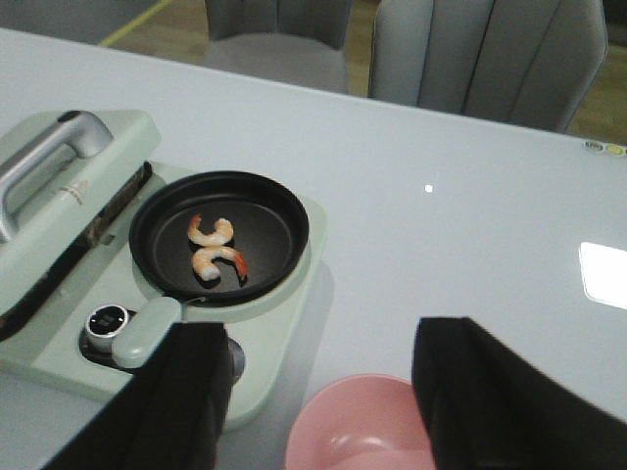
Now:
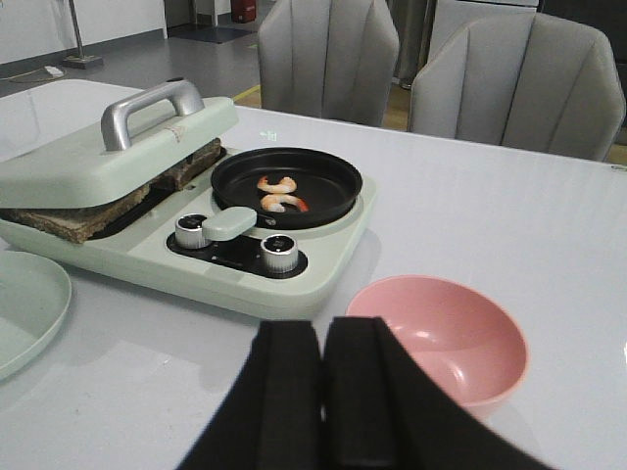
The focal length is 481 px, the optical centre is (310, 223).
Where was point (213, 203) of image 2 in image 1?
[135, 269]
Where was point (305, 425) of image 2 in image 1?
on the gripper
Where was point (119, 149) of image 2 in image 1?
[2, 241]
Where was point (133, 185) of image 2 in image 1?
[27, 286]
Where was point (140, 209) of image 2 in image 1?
[46, 285]
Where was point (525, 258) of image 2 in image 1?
[486, 292]
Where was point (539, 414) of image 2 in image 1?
out of view
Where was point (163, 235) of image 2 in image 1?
[74, 329]
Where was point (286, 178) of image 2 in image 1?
[222, 221]
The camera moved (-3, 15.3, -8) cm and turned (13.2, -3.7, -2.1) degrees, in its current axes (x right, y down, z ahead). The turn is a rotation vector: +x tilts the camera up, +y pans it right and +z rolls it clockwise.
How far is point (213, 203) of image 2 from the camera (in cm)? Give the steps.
Match in image 1: (135, 269)
Lens distortion: small
Corrected for the turn = (135, 269) rotated by (-13.2, 3.7, 2.1) degrees = (158, 377)
Shift in y = 377 - 203 = 174 px
Pixels from centre = 377 - 223 = 154 px
Depth = (focal length * move down - pixels from centre * move ahead) / shift = (481 * 15.3 - 154 * (-8)) / 174 = (7359.3 - (-1232)) / 174 = 8591.3 / 174 = 49.4 cm
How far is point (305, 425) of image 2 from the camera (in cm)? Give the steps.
Match in image 1: it moves with the camera, so can't triangulate
Depth ~ 7.3 cm
